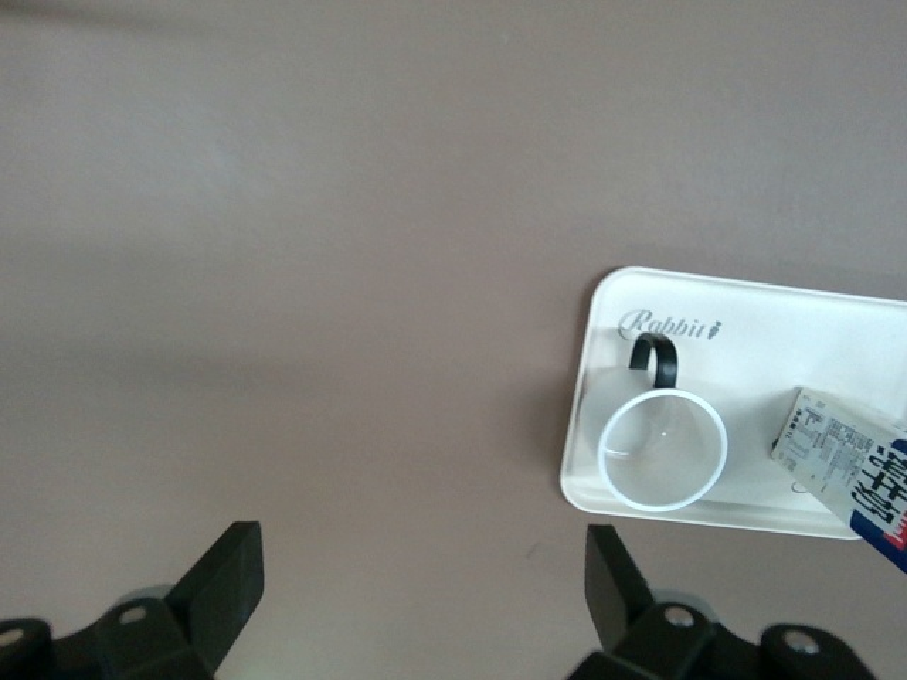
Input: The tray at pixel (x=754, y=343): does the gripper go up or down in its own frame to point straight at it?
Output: Up.
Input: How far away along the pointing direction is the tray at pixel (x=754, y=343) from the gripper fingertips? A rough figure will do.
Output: 31 centimeters.
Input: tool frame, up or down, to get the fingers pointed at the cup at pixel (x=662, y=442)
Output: Down.
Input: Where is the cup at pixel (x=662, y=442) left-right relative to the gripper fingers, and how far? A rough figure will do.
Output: Right: 19 centimeters.
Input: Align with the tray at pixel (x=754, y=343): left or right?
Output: Right.
